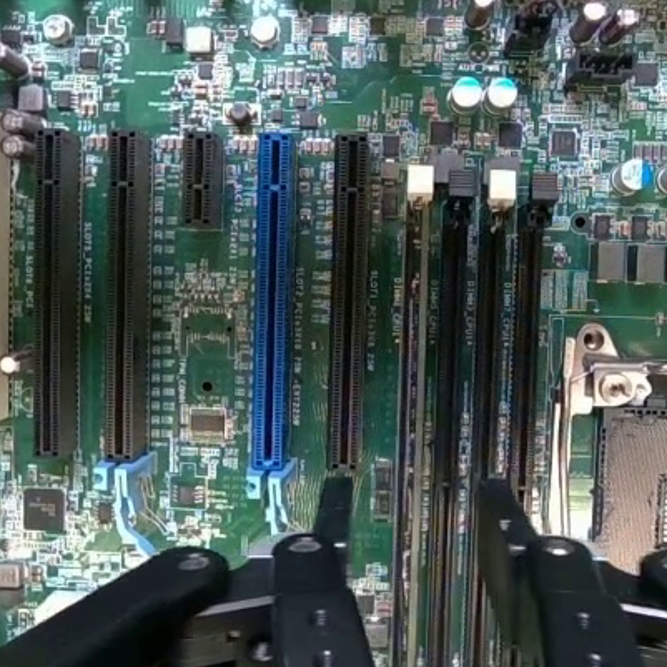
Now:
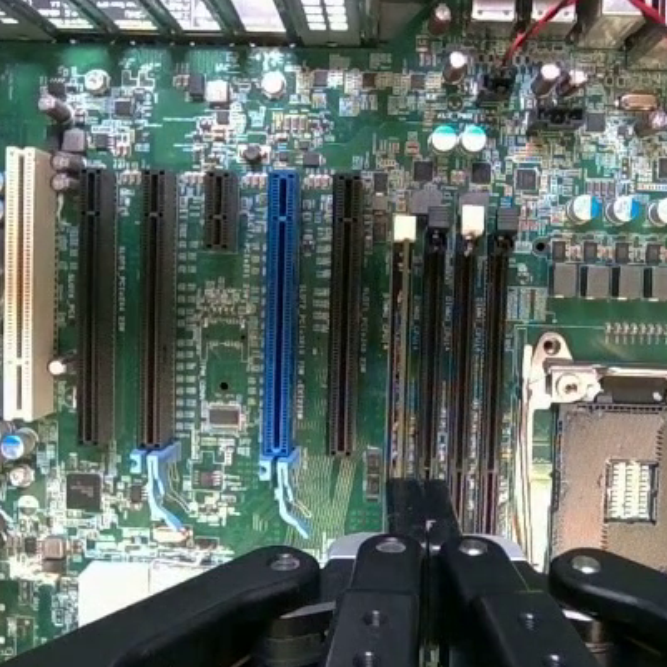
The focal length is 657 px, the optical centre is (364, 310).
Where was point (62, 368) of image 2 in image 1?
[15, 365]
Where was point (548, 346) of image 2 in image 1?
[588, 340]
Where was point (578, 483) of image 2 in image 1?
[624, 501]
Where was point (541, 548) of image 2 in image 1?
hidden
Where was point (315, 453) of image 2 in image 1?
[313, 465]
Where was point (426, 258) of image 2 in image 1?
[445, 235]
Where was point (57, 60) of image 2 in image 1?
[12, 5]
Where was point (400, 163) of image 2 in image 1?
[414, 124]
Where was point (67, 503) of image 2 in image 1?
[25, 523]
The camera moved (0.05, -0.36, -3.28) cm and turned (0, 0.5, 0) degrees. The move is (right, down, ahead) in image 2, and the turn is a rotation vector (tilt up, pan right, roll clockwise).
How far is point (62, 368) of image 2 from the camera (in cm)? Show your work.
In image 1: (15, 365)
Lens distortion: small
With the camera's turn undone = (15, 365) rotated by (0, -0.5, 0) degrees = (8, 365)
Parallax in x = 8 - 62 = -54 px
Pixels from centre = 8 - 364 = -356 px
Depth = (focal length * move right - pixels from centre * move ahead) / parallax = (657 * 0.05 - (-356) * (-3.28)) / (-54) = (32.85 - 1167.68) / (-54) = -1134.83 / (-54) = 21.0 cm
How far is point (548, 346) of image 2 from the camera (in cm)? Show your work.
In image 1: (588, 340)
Lens distortion: small
With the camera's turn undone = (588, 340) rotated by (0, -0.5, 0) degrees = (582, 340)
Parallax in x = 582 - 548 = 34 px
Pixels from centre = 582 - 364 = 218 px
Depth = (focal length * move right - pixels from centre * move ahead) / parallax = (657 * 0.05 - 218 * (-3.28)) / 34 = (32.85 - (-715.04)) / 34 = 747.89 / 34 = 22.0 cm
